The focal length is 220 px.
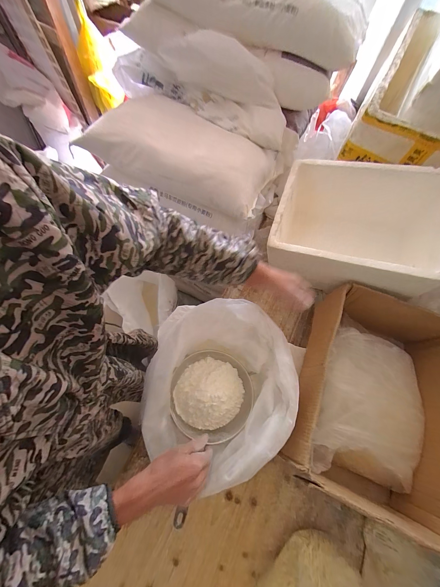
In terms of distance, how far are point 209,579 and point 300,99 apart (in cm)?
138.9

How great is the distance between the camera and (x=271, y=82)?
0.727 metres

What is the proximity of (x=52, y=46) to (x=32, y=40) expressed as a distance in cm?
17.9

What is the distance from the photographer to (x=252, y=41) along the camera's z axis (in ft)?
2.420

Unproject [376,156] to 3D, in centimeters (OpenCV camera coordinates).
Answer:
(49.0, -42.9, 69.4)

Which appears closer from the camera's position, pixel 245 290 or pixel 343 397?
pixel 343 397

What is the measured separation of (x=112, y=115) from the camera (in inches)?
30.10

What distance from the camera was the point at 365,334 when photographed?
679 millimetres

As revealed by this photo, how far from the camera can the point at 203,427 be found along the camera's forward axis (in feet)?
1.770

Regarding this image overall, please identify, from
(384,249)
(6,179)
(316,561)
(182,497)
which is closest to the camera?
(6,179)

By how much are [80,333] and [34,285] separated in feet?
0.294

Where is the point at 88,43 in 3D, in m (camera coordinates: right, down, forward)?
(-0.821, -1.563, 1.386)

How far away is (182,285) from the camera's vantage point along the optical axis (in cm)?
141.8

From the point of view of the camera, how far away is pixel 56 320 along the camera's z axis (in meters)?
0.294

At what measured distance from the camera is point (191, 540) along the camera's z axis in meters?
0.551

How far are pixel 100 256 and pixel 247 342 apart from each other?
403 millimetres

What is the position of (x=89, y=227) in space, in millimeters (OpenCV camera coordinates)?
(-169, -85, 287)

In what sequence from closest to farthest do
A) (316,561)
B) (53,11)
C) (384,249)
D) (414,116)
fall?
(316,561), (414,116), (384,249), (53,11)

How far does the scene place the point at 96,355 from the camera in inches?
13.57

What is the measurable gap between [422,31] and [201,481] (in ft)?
5.288

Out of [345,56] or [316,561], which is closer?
[316,561]

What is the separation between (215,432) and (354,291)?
546mm

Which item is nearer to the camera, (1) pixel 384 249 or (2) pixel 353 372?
(2) pixel 353 372
